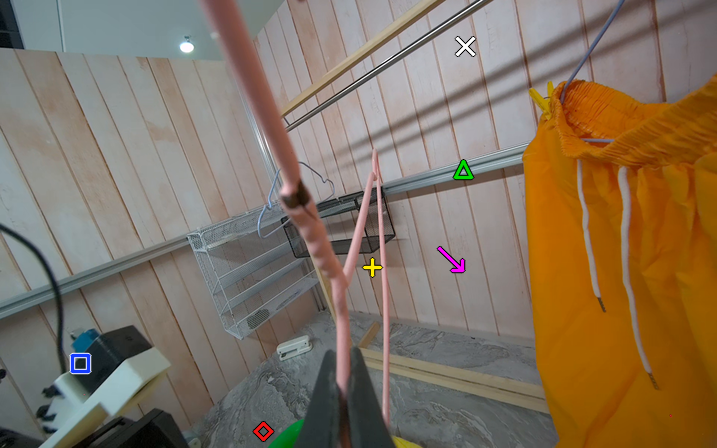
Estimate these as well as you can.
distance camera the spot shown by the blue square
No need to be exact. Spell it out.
nineteen centimetres

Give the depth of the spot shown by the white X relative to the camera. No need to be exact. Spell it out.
forty-eight centimetres

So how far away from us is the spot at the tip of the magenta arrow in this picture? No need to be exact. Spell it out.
sixty-one centimetres

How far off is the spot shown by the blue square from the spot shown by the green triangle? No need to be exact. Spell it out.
sixty centimetres

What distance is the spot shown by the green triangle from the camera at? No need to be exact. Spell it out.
fifty-three centimetres

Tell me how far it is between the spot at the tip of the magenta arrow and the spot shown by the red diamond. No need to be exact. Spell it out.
fifty-seven centimetres

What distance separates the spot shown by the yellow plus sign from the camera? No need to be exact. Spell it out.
eighty-one centimetres

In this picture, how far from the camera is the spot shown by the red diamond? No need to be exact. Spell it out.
fifty-six centimetres

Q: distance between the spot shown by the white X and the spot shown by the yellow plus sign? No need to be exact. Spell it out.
fifty-eight centimetres

